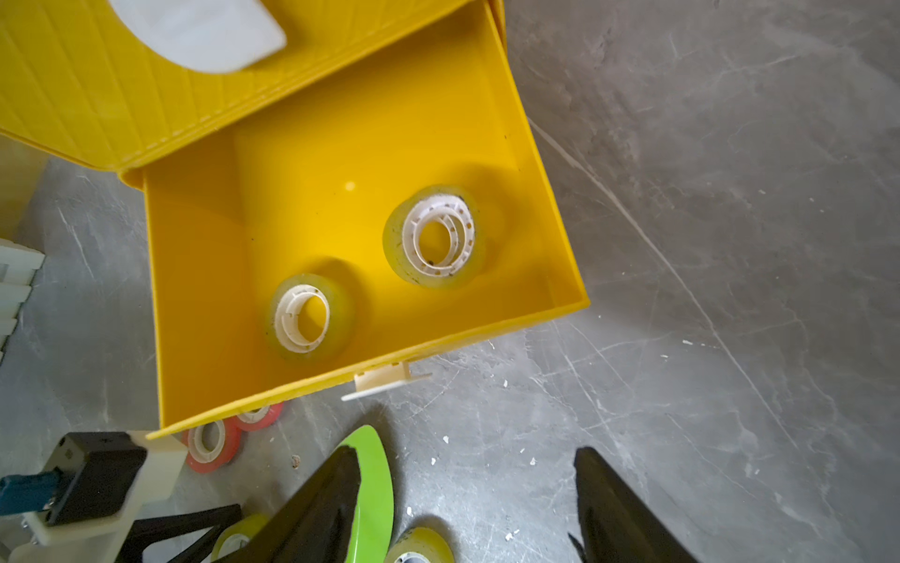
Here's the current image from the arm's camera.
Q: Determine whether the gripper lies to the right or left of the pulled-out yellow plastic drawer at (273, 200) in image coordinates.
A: right
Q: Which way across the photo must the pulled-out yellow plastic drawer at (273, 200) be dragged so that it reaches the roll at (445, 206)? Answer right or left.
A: right
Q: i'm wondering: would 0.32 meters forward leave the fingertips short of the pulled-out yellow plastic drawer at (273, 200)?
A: No.
